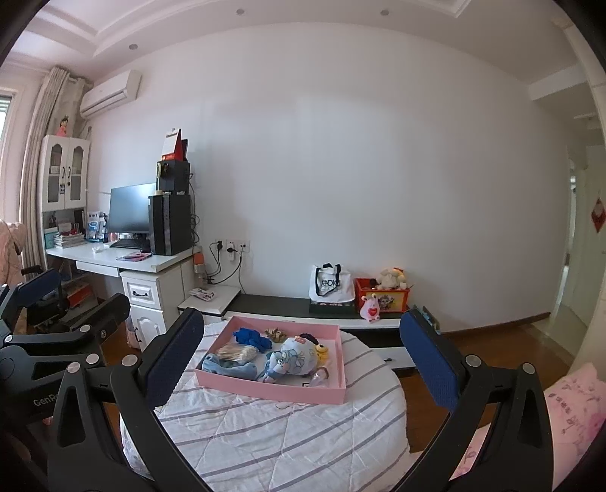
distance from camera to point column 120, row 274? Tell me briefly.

It's about 3.3 feet away.

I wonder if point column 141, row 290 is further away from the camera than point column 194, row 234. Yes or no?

No.

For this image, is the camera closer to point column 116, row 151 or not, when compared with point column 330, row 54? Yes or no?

No.

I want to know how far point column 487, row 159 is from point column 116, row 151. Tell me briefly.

About 9.8 feet.

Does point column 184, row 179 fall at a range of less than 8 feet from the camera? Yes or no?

Yes.

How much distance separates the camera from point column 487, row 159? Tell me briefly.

It's about 4.2 feet away.

